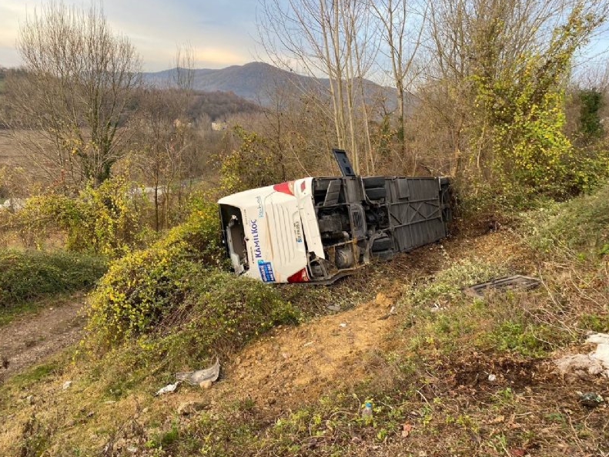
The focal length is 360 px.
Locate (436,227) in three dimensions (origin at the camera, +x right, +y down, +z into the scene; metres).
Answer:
(3.36, -0.02, 9.30)

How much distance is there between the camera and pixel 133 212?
490 inches

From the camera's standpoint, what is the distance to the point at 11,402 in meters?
5.26

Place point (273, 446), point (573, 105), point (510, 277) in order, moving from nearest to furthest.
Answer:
point (273, 446) → point (510, 277) → point (573, 105)

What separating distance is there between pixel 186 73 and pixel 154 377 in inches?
761

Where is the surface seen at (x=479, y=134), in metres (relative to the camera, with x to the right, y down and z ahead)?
(4.89, -2.63, 10.20)

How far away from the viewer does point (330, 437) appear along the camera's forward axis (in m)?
2.76

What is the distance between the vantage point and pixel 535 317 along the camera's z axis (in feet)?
11.8

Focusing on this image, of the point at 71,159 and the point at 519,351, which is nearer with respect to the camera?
the point at 519,351

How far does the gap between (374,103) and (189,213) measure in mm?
8301

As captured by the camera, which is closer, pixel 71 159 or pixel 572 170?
pixel 572 170

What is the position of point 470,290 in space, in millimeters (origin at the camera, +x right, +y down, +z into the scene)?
(2252, 837, 4966)

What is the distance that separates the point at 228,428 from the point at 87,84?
1658 centimetres

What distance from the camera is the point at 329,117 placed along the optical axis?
12660 millimetres

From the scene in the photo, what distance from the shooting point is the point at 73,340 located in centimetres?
750

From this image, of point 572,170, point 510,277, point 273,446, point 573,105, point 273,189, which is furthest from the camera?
point 573,105

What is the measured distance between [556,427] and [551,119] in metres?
8.74

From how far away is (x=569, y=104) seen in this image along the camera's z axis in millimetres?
14113

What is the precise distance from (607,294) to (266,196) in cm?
514

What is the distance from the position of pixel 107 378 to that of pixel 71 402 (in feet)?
1.60

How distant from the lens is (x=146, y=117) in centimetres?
1779

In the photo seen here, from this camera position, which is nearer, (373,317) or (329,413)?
(329,413)

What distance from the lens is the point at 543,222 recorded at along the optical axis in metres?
7.00
